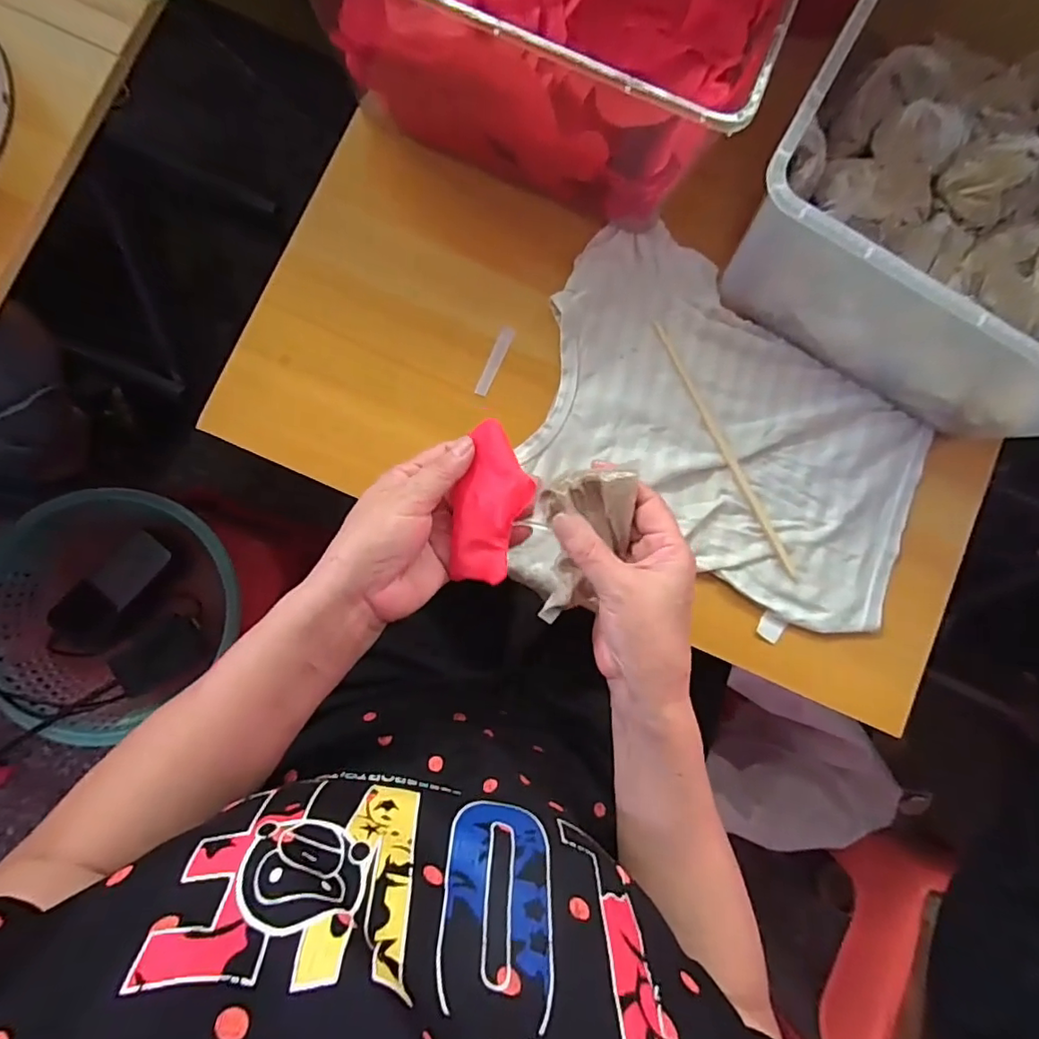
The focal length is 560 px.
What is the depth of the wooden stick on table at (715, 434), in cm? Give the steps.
Endpoints: (655, 324), (793, 577)
Actual size ≈ 22.9 cm
Apparent size = √((793 - 655)² + (577 - 324)²) = 288 px
Distance from the camera = focal length · actual size / apparent size = 560 · 22.9 / 288 = 44.5 cm
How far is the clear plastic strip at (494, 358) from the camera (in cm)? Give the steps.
Endpoints: (510, 328), (479, 396)
Actual size ≈ 5.9 cm
Apparent size = √((510 - 479)² + (396 - 328)²) = 75 px
Distance from the camera = focal length · actual size / apparent size = 560 · 5.9 / 75 = 44.1 cm
